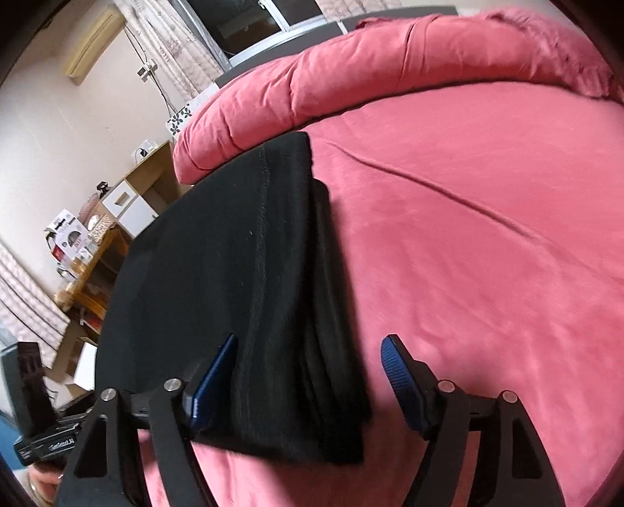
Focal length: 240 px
Find the depth of point column 256, row 474. Use m. Leave out the unit.
0.112

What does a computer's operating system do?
It manages the computer's hardware and lets other programs run on it.

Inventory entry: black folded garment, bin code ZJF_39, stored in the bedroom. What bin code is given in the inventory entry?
The bin code given is ZJF_39.

Check which of point column 161, row 201 and the bed at column 487, row 234 is farther from the camera.
point column 161, row 201

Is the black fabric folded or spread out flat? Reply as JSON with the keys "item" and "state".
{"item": "black fabric", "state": "folded"}

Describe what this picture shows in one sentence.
A gripper with two dark jaws is over a pink-covered bed with a piece of black fabric on it, in a room with a desk, curtains and a window in the background.

Checking: how far is point column 250, row 136 from my camera right now? Use m. Leave out the unit.
0.507

